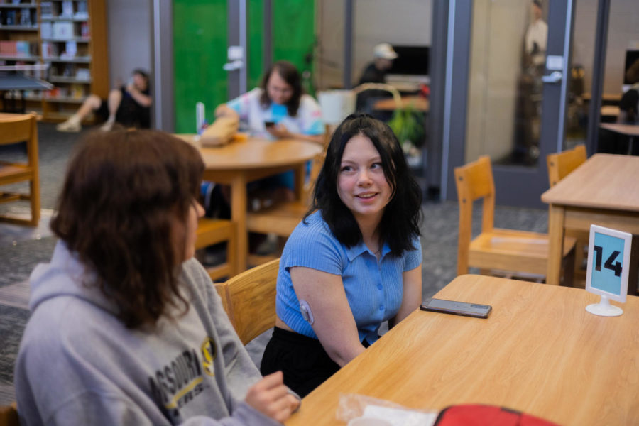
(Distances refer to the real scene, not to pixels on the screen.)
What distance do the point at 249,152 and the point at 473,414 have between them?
10.1 ft

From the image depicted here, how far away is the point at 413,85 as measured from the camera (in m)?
6.43

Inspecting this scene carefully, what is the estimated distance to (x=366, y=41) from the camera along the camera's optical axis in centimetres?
654

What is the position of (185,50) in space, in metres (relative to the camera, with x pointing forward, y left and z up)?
(6.86, 1.29, 1.56)

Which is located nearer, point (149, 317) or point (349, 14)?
point (149, 317)

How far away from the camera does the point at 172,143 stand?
1.05 metres

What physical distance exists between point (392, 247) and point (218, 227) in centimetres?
201

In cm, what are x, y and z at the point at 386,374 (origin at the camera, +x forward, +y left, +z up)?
(131, -12, -30)

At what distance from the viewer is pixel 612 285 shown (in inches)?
65.6

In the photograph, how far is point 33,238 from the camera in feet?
15.6

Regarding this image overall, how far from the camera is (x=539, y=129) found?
560 centimetres

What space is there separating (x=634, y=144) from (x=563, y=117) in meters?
0.55

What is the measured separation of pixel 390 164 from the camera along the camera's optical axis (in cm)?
175

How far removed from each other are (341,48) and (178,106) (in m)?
1.70

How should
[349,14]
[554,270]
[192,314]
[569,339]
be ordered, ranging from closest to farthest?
[192,314]
[569,339]
[554,270]
[349,14]

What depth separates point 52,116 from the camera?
11.9 meters

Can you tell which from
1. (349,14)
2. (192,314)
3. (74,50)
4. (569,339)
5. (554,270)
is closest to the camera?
(192,314)

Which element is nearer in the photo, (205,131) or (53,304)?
(53,304)

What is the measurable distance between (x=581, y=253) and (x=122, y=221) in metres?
3.37

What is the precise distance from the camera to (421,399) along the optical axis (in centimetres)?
122

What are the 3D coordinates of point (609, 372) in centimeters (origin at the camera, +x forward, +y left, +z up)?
(135, -55, -30)

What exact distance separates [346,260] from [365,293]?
95mm

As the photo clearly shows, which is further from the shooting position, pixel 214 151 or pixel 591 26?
pixel 591 26
